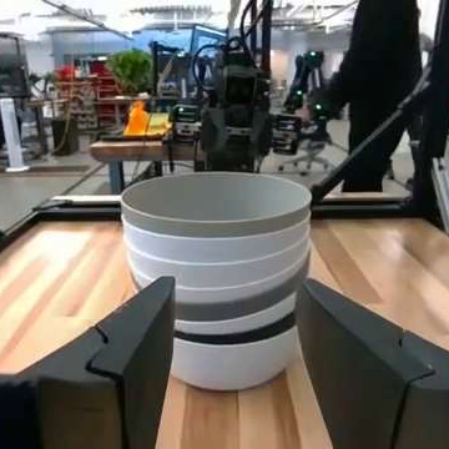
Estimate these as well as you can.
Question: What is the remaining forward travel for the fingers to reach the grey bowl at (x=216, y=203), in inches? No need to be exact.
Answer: 12 in

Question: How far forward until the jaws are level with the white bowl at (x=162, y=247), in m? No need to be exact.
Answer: 0.17 m

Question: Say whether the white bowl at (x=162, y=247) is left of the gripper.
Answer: Yes

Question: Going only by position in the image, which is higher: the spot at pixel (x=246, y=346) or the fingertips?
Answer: The fingertips

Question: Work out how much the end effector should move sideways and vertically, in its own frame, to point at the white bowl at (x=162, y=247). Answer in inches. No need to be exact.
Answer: 2 in left; 2 in down

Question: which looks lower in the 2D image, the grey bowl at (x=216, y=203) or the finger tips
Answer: The finger tips

